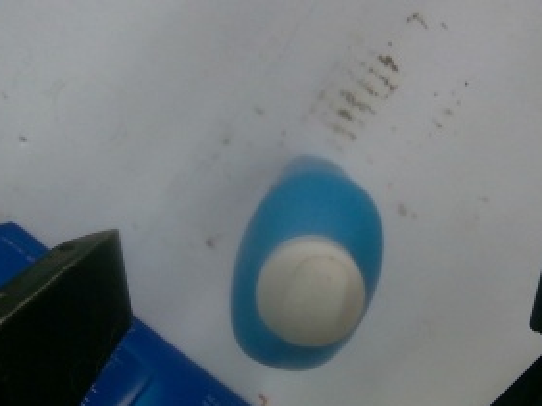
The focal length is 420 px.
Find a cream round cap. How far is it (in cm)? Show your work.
Location: (310, 279)
Edges: (311, 235), (311, 347)
Apparent span = 347 - 235 = 112 px
Actual span ≈ 3.3 cm
Distance = focal length × actual span / apparent span = 420 × 3.3 / 112 = 12.4 cm
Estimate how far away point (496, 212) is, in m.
0.304
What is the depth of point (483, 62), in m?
0.284
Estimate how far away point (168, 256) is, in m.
0.316
